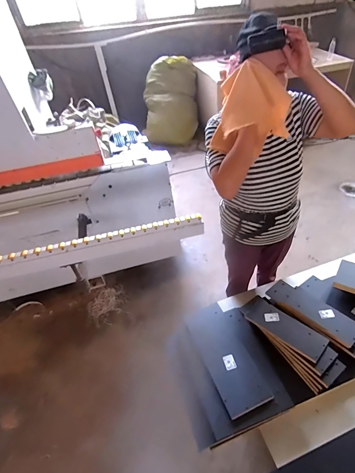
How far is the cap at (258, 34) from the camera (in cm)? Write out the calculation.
Opposite edges: (236, 49), (285, 33)
Real span ≈ 15.7 cm
Span in the image = √((285 − 236)² + (49 − 33)²) = 52 px
Focal length ≈ 290 px
Depth = focal length × real span / span in the image = 290 × 15.7 / 52 = 87.6 cm
